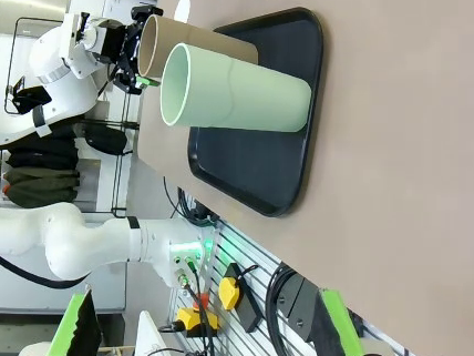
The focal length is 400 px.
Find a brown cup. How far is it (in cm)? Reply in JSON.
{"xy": [164, 32], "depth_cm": 49.0}
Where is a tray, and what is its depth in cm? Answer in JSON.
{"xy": [255, 165], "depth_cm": 55.7}
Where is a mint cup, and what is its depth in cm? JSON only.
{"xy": [216, 90], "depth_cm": 38.7}
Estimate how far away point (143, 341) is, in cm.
124.7
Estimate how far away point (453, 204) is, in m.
0.28
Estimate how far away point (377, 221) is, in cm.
35.2
